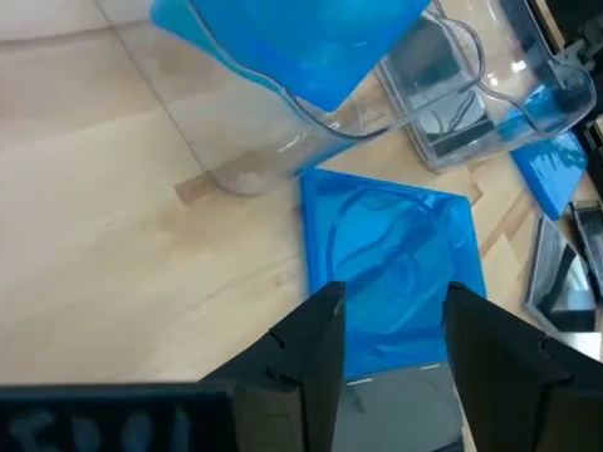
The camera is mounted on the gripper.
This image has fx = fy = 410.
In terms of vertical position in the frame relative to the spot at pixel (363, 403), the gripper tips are further up.
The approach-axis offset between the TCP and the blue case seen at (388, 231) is 20.0 cm.
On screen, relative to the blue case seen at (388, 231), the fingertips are lower.
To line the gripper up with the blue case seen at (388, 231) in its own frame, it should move 1.1 cm right and 5.3 cm down.
